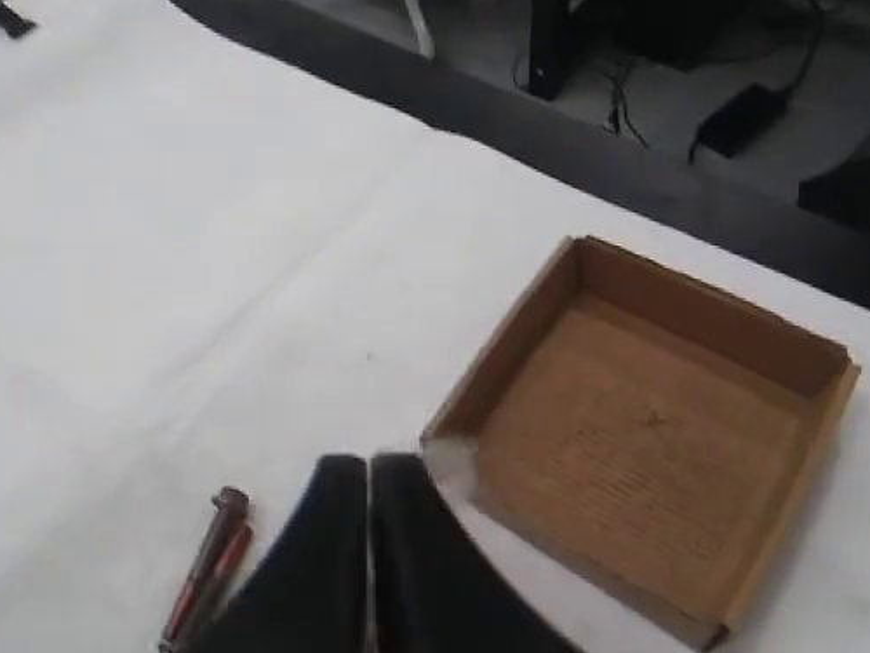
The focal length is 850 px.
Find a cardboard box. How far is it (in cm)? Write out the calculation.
Position in the image: (651, 418)
Edge pixels: (562, 558), (731, 296)
Span in pixels = √((731 − 562)² + (558 − 296)²) = 312 px
Physical span ≈ 16.3 cm
Distance = focal length × physical span ÷ span in pixels = 850 × 16.3 ÷ 312 = 44.4 cm
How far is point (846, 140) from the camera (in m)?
1.513
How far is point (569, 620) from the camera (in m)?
0.399
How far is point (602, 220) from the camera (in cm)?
54.0
